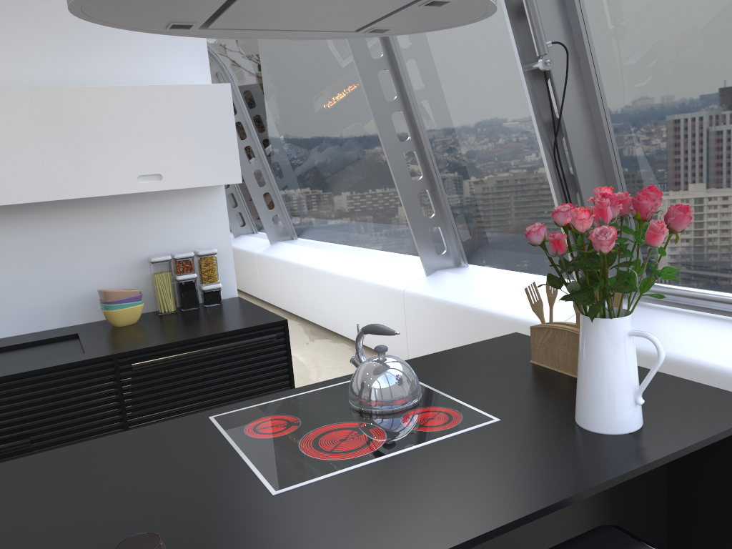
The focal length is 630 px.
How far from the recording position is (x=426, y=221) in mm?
4678

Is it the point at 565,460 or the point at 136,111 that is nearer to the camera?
the point at 565,460

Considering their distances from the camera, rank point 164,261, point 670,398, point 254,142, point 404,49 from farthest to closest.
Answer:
point 254,142 → point 404,49 → point 164,261 → point 670,398

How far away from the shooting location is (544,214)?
12.5 feet

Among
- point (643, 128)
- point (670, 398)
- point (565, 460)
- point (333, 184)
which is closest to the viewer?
point (565, 460)

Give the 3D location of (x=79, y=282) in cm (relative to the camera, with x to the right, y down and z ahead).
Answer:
(-152, 4, 337)

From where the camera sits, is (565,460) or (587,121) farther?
(587,121)

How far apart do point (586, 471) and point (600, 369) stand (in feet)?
0.87

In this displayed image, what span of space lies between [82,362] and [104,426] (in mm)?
304

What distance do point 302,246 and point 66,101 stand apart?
427 centimetres

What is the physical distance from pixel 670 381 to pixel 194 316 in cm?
232

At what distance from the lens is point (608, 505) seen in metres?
1.83

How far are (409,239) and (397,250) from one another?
31 centimetres

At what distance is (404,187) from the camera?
456cm

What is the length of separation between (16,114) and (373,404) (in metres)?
2.20

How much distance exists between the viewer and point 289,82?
6.05 metres

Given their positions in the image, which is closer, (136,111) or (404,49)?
(136,111)

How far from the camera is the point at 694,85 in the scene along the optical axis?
2667 mm

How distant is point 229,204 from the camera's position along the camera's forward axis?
29.7ft

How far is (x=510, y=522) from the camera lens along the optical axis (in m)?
1.21

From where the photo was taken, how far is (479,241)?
4.52 meters

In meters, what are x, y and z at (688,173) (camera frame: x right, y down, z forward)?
(1.46, -0.46, 2.87)

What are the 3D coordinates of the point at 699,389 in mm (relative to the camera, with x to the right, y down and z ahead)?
(932, 321, 1771)
